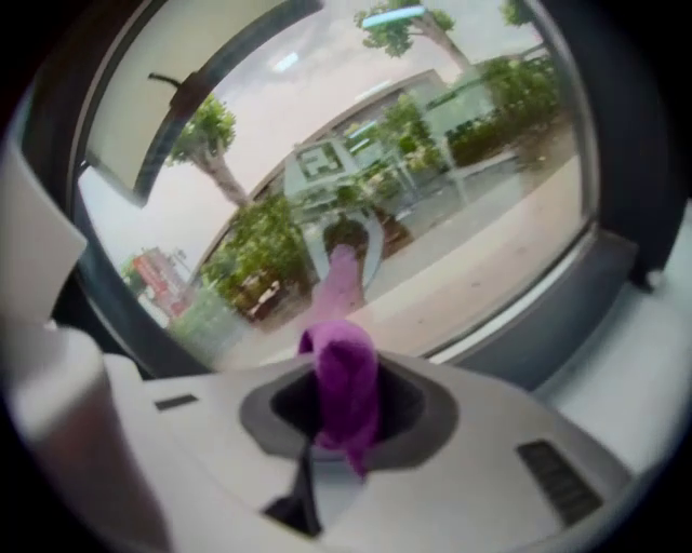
### What's the camera's distance to the surface at [324, 386], in centimeters?
7.1 cm

